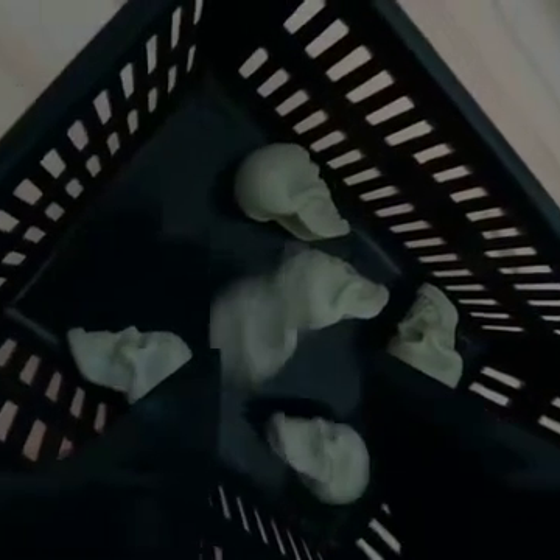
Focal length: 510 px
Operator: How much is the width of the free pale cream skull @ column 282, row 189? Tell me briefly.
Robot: The estimated width of the free pale cream skull @ column 282, row 189 is 2.1 cm.
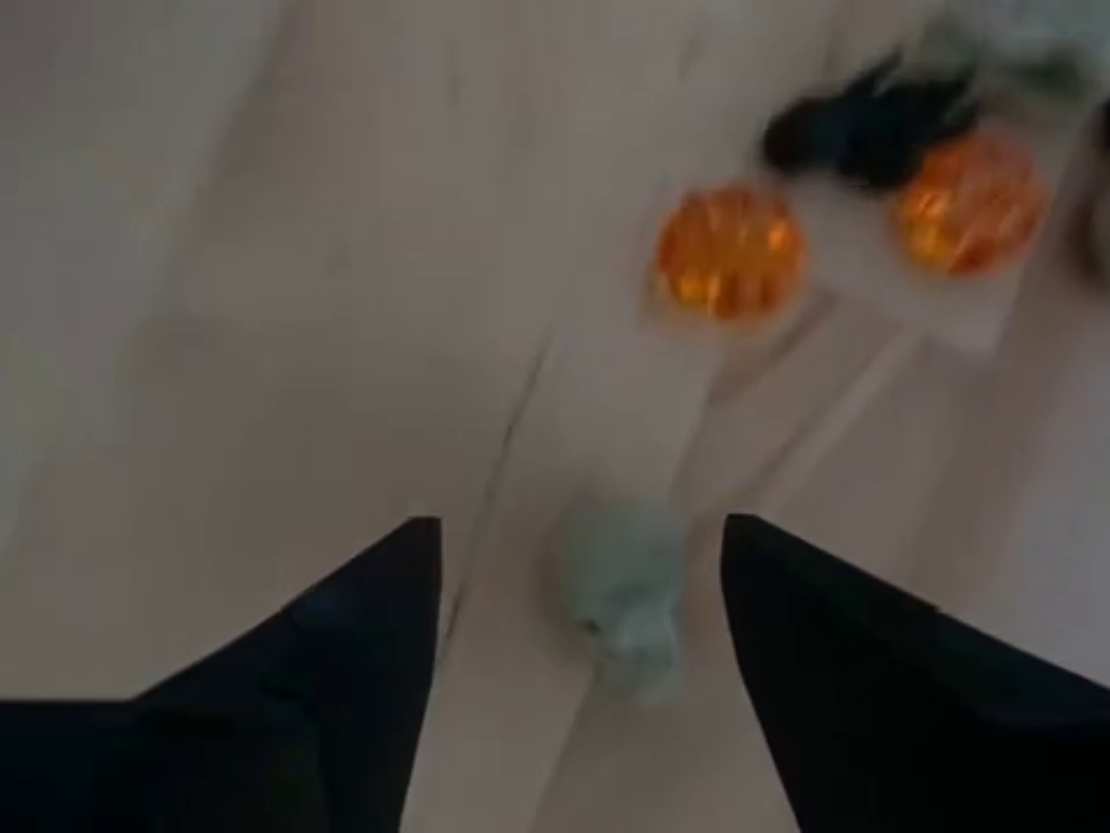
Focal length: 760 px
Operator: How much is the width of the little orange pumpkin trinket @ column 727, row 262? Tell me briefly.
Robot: The estimated width of the little orange pumpkin trinket @ column 727, row 262 is 2.4 cm.
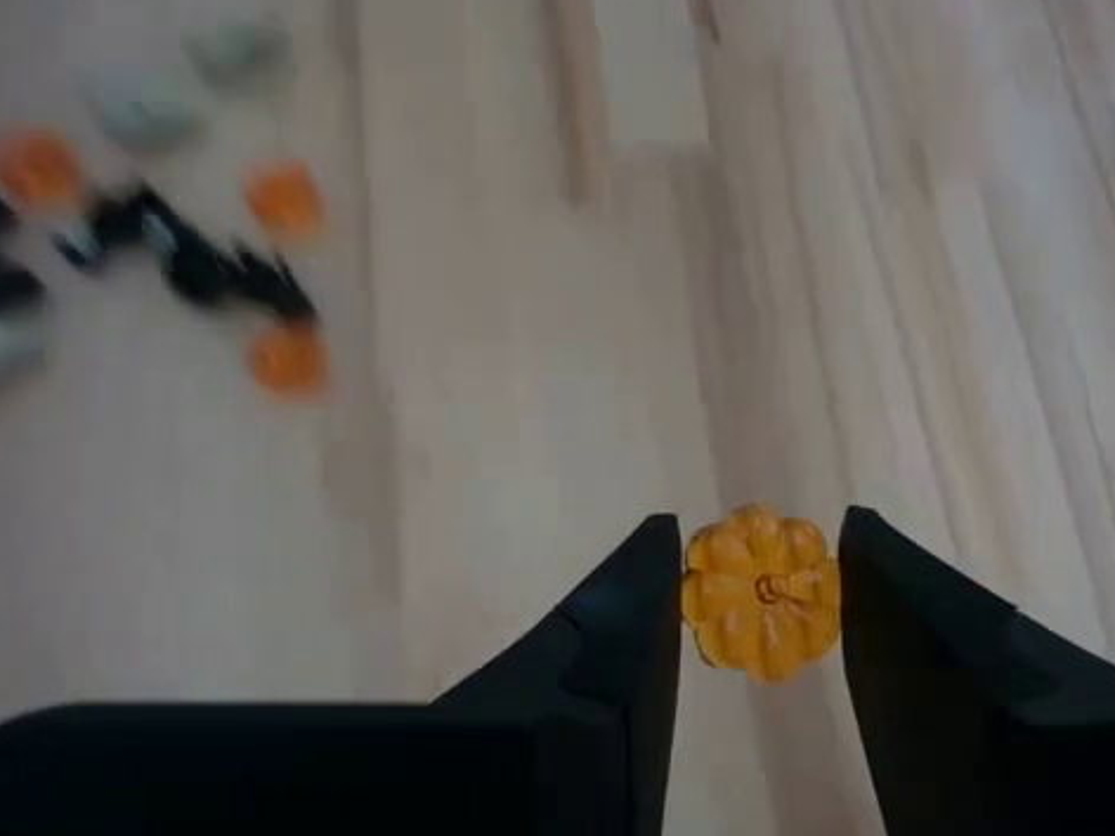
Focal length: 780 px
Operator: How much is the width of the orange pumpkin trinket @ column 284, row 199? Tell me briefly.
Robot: The estimated width of the orange pumpkin trinket @ column 284, row 199 is 2.2 cm.
